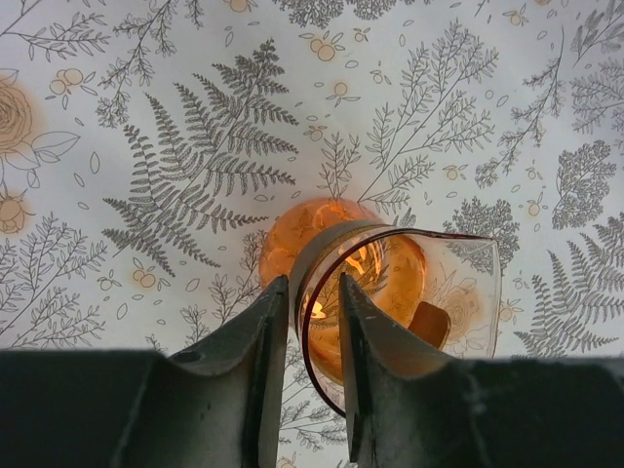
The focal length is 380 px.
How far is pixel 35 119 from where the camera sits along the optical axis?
0.706ft

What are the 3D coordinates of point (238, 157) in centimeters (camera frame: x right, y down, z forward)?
(-5.0, -4.8, 23.9)

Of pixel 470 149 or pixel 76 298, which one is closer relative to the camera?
pixel 76 298

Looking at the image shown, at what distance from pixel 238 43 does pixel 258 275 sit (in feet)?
0.474

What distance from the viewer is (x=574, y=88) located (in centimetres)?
27.9

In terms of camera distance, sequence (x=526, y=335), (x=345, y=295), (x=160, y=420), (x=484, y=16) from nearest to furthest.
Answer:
1. (x=160, y=420)
2. (x=345, y=295)
3. (x=484, y=16)
4. (x=526, y=335)

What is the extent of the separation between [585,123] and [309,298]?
27.3 cm

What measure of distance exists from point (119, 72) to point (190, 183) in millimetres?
75

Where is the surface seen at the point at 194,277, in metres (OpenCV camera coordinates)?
(-0.078, 0.027, 0.240)

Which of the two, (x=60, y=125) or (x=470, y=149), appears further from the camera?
(x=470, y=149)

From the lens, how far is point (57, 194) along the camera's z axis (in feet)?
0.725

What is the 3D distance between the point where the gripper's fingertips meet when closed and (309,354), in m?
0.027

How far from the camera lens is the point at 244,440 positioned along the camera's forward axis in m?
0.066

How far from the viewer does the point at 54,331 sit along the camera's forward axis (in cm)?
22.8

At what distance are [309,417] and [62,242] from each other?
0.637 feet

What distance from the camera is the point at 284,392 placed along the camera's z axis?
0.849 ft

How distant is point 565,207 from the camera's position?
11.31 inches

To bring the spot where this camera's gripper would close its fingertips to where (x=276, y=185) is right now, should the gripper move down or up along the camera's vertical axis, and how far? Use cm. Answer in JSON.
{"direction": "up", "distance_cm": 5.1}

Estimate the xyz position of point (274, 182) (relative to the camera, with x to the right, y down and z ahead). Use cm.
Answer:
(-2.8, -3.3, 24.4)

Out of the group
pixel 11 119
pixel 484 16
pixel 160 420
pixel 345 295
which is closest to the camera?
pixel 160 420

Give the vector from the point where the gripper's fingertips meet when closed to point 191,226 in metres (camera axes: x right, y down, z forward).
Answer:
(-0.076, -0.025, 0.088)

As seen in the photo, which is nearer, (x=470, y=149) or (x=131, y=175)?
(x=131, y=175)

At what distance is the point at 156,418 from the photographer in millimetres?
37

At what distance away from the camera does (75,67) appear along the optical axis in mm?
217

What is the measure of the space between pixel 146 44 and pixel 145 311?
0.161m

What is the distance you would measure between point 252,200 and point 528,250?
0.207m

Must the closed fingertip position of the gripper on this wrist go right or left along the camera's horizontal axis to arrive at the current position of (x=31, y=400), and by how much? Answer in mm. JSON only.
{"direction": "left", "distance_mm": 22}
